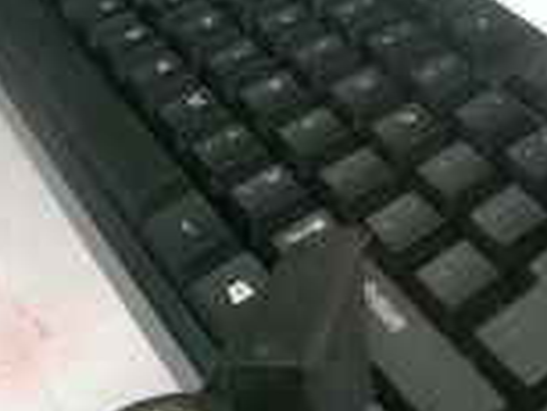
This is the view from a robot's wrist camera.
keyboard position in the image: x=287, y=48
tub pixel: no tub visible
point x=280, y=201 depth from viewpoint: 184 mm
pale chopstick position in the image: pale chopstick not visible
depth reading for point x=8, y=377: 192 mm
